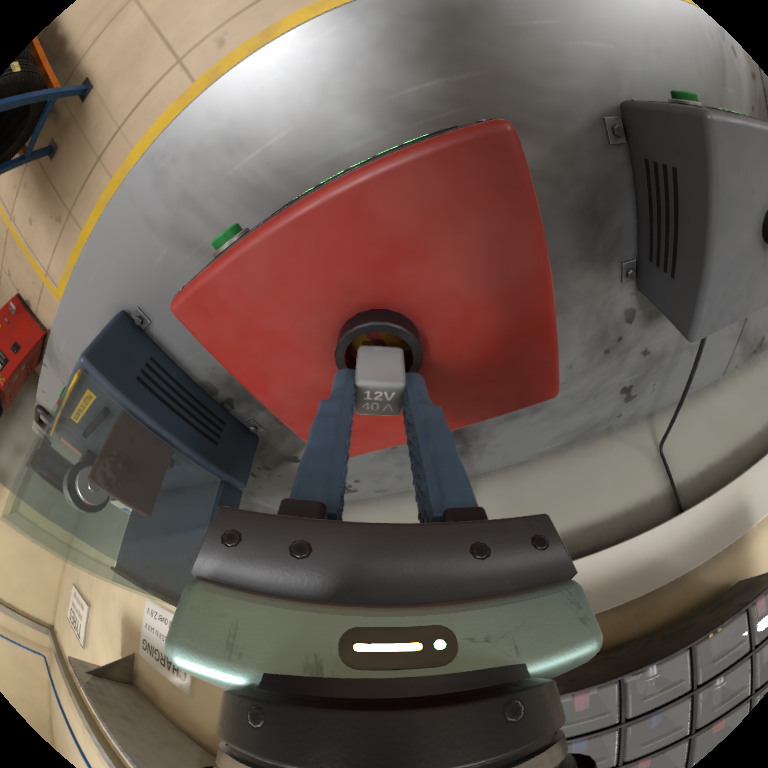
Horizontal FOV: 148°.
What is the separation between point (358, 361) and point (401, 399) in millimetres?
30

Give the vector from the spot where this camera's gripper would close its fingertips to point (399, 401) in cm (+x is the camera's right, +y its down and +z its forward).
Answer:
(1.1, 0.9, -1.5)

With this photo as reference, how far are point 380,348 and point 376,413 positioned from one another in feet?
0.118

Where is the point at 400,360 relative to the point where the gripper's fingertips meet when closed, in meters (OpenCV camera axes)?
(0.012, -0.013, -0.010)

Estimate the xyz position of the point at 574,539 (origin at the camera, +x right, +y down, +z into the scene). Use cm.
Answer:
(32.9, 26.8, 38.9)

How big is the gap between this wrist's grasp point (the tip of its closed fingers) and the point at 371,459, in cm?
36.4

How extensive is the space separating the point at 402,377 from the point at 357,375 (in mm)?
23

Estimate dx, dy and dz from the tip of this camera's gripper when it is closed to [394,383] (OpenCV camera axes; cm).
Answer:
(0.8, 0.0, -2.2)

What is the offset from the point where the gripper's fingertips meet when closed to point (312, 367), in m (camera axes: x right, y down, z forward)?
(-0.047, -0.012, 0.035)

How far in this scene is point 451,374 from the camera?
0.208 meters

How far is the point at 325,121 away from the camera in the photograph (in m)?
0.164

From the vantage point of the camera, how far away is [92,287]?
0.793 ft

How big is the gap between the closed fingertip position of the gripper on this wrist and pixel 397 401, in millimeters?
20

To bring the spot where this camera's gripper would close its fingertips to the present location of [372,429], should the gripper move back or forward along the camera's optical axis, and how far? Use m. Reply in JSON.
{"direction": "forward", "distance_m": 0.087}

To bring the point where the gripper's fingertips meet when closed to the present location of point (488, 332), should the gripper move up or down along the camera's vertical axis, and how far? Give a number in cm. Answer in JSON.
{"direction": "up", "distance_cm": 3.3}

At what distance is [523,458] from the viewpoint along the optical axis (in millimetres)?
520

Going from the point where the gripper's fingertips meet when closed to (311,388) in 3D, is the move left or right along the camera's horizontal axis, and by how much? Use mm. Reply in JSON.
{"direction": "left", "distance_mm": 52}

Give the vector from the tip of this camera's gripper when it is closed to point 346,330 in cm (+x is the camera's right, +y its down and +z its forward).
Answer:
(-1.8, -3.0, -0.2)

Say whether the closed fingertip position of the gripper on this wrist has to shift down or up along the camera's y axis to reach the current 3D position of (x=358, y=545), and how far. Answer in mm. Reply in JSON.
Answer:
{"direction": "down", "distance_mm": 33}

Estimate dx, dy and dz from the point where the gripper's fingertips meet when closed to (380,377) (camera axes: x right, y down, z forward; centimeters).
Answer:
(0.1, -0.3, -2.0)
